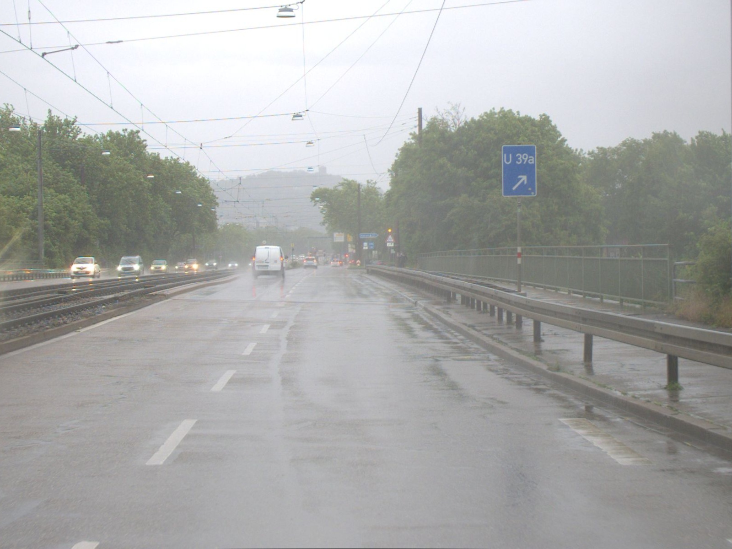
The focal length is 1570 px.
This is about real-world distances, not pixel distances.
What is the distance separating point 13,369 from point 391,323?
9683 millimetres

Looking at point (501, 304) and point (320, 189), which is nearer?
point (320, 189)

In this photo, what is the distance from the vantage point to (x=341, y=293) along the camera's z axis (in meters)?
27.9

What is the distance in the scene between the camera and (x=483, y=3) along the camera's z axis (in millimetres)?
27450

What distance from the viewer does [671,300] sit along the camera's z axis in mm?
29695

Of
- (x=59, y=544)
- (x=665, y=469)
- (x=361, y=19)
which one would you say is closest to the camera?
(x=59, y=544)

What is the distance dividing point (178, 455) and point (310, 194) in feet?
53.9

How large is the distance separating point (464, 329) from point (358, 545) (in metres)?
19.7

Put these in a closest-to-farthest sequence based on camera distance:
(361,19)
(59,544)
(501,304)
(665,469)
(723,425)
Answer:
(59,544) → (665,469) → (723,425) → (361,19) → (501,304)

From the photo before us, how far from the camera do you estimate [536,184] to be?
90.6 ft

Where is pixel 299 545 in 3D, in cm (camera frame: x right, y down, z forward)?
(-34, 137, 799)

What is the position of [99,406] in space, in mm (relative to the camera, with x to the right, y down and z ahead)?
(-2599, 1283, 15279)

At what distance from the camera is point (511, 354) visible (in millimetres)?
27720

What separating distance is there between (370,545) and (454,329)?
64.5 feet

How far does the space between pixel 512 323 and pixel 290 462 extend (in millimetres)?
16893

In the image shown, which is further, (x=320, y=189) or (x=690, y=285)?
(x=690, y=285)

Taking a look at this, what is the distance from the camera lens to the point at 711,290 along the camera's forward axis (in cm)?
3076

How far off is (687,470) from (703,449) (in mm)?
1044

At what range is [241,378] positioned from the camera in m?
18.4

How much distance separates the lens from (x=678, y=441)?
12.7 metres

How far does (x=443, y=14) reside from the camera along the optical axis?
90.3 ft

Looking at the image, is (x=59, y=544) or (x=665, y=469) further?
(x=665, y=469)

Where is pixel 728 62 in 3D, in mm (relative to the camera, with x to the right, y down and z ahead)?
(6216, -3604, 26971)
